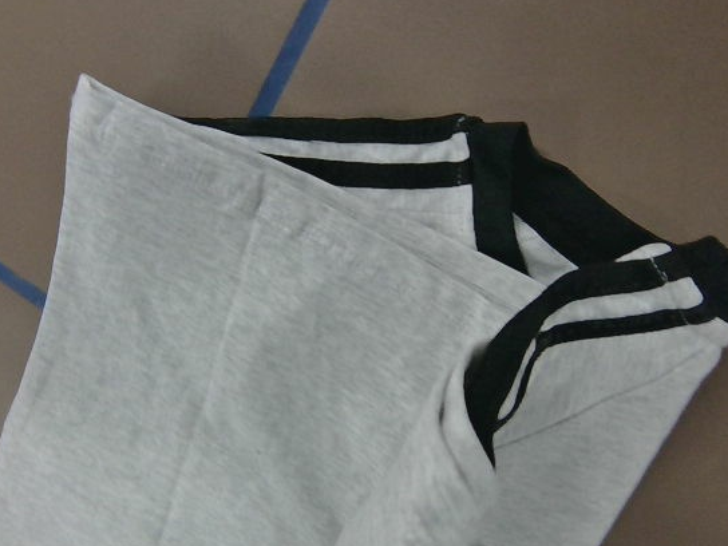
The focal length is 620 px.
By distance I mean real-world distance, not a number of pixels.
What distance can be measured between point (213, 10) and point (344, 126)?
0.084 m

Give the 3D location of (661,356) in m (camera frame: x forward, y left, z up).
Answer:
(0.252, -0.121, -0.034)

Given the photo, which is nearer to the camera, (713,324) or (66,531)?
(713,324)

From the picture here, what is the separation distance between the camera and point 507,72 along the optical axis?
0.867ft

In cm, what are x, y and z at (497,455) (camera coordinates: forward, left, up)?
(26.7, -5.7, -7.9)

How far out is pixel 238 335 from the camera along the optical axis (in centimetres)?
29.8

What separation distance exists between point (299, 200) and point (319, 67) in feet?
0.199

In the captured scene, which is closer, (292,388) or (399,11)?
(399,11)

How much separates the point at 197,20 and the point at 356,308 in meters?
0.155

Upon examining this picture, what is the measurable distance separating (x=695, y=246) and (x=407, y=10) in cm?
15.5

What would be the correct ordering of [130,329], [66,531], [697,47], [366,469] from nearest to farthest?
[697,47] < [366,469] < [130,329] < [66,531]

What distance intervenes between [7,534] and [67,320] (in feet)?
0.473

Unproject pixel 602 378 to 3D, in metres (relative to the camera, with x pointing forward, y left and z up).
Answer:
(0.254, -0.098, -0.043)

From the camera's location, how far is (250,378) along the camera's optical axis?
0.299m

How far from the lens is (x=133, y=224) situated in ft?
1.003

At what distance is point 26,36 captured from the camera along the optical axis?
313 millimetres

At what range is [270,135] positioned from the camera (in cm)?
28.8

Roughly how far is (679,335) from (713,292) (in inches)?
0.85

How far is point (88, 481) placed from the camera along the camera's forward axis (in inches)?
13.25

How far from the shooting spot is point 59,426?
0.338m

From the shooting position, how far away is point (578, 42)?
257mm

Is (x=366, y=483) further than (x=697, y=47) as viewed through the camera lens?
Yes

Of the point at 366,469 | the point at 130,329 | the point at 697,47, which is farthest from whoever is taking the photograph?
the point at 130,329
